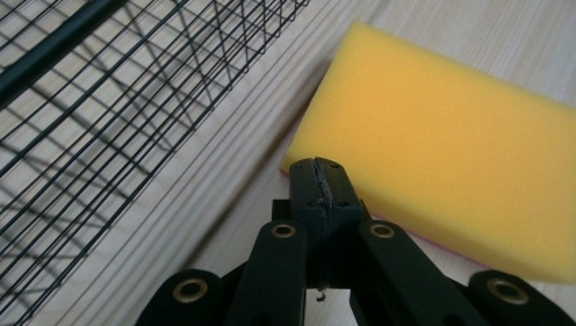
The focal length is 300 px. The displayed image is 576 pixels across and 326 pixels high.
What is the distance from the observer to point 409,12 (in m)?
0.167

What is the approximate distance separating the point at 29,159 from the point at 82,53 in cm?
5.7

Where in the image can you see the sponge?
(440, 143)

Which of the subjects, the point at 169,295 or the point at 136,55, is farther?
the point at 136,55

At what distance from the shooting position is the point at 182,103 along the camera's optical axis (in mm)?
139

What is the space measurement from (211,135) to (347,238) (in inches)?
3.36

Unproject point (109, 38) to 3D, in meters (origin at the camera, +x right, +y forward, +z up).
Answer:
(-0.091, 0.149, 0.064)

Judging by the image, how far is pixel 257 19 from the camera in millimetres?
157

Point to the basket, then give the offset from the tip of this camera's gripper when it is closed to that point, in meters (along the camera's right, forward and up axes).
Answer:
[102, 102], offset (-0.097, 0.025, 0.036)

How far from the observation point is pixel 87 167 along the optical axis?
0.421 ft

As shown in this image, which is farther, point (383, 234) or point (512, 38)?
point (512, 38)

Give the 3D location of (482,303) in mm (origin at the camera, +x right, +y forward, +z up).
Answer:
(36, 54, -26)

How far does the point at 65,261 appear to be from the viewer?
11.8 centimetres

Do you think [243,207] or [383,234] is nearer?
[383,234]

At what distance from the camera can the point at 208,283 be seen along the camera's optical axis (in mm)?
57

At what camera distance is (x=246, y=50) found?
0.148m

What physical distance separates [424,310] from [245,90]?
0.123 meters

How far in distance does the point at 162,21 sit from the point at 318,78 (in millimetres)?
82

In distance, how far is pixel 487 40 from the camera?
6.52 inches
